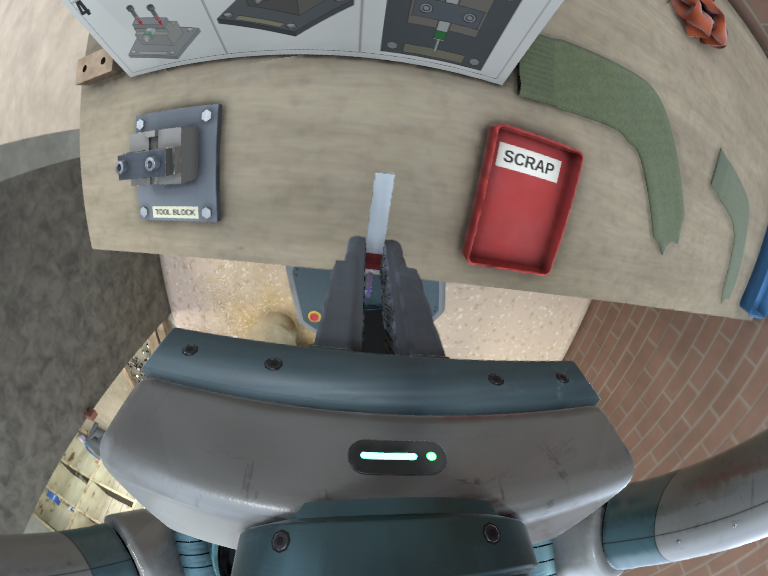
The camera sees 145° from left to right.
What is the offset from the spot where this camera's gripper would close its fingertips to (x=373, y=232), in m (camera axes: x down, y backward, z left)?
(-0.012, 0.015, -0.001)

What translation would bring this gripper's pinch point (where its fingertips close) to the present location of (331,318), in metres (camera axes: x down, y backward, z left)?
(0.034, 0.097, 0.012)

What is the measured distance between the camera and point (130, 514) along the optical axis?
0.656 feet

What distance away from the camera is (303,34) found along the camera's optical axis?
0.642ft

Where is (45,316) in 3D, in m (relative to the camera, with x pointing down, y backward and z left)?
(0.090, -0.520, 1.072)

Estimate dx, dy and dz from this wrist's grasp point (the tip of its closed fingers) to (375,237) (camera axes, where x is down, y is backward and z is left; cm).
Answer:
(-0.9, 1.3, -0.2)

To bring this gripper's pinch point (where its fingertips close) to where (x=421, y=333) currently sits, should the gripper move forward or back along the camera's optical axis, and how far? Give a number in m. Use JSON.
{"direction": "back", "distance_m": 0.097}

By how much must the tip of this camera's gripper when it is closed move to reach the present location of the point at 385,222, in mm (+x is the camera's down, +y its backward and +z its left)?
(-18, 17, -8)

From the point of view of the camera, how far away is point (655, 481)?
0.515 feet

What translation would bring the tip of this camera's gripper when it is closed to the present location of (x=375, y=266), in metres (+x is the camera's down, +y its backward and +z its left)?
(0.009, 0.004, -0.002)

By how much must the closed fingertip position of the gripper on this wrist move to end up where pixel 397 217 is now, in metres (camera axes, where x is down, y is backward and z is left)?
(-0.051, -0.105, -0.022)

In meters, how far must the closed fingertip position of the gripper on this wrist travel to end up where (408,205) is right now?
0.122

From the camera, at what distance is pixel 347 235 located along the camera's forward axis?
1.047 feet

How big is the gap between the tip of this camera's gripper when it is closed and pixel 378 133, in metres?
0.143

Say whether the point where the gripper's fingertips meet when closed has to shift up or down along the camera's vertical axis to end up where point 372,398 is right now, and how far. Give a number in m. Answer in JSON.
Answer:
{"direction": "down", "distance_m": 0.048}

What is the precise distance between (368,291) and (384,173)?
8.2 centimetres

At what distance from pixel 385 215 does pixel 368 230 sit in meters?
0.015

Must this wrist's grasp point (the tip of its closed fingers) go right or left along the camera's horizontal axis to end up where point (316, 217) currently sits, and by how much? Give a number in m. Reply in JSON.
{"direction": "left", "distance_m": 0.064}

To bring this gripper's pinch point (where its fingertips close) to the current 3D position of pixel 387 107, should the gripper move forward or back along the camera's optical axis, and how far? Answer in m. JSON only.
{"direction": "forward", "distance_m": 0.051}
